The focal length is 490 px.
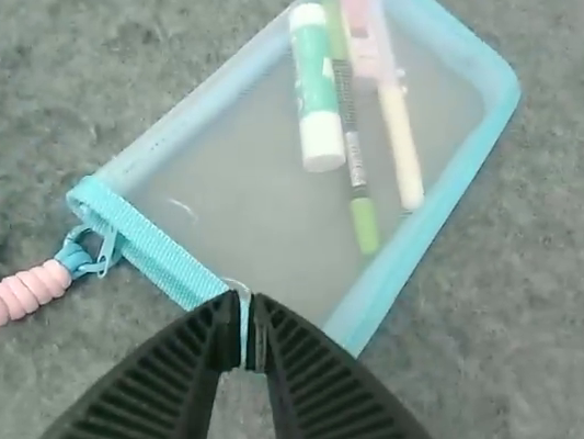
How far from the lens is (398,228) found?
0.238m

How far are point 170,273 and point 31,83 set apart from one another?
0.107m

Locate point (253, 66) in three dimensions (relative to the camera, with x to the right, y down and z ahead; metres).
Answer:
(-0.019, -0.077, 0.251)

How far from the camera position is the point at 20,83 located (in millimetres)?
213

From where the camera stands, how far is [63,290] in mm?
191

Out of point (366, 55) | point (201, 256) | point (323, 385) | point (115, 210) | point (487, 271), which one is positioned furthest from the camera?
point (366, 55)

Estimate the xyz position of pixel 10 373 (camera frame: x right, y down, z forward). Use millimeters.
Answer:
(-102, 56, 176)

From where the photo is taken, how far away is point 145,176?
216 millimetres

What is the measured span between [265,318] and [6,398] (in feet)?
0.376

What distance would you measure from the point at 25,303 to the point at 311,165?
13.4 centimetres

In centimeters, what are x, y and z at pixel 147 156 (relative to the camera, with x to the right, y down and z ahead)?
(-6.4, -2.8, 21.9)

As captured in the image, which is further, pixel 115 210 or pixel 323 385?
pixel 115 210

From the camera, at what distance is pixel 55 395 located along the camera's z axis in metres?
0.177

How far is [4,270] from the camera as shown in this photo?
188 millimetres

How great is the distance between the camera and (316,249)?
224 mm

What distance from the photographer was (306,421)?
0.089 metres

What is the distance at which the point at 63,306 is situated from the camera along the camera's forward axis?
189 mm

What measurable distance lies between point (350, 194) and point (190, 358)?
0.487ft

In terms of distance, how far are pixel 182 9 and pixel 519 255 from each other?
20.9 cm

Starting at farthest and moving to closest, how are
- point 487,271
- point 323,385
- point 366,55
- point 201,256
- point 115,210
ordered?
1. point 366,55
2. point 487,271
3. point 201,256
4. point 115,210
5. point 323,385

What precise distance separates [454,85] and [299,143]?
4.01 inches

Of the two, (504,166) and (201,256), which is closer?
(201,256)

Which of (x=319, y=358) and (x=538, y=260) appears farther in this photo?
(x=538, y=260)
